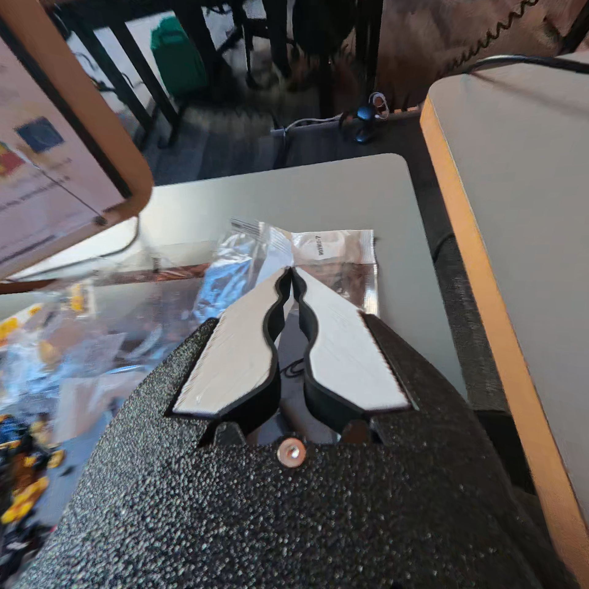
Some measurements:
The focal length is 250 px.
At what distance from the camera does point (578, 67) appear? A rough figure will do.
8 in.
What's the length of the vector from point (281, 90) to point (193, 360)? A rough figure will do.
81 in.
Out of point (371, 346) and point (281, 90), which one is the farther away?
Point (281, 90).
